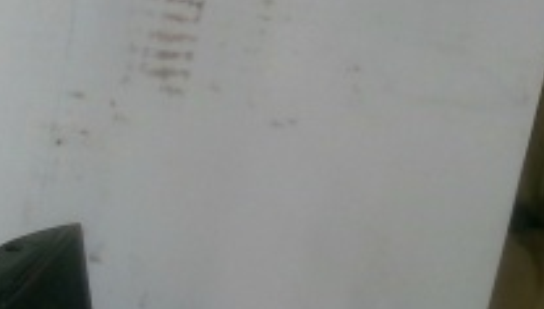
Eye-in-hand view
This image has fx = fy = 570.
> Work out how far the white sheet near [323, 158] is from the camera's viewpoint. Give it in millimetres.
374
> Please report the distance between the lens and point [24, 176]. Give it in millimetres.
368
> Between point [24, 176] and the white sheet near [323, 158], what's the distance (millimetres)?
193
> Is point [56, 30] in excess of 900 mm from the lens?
no
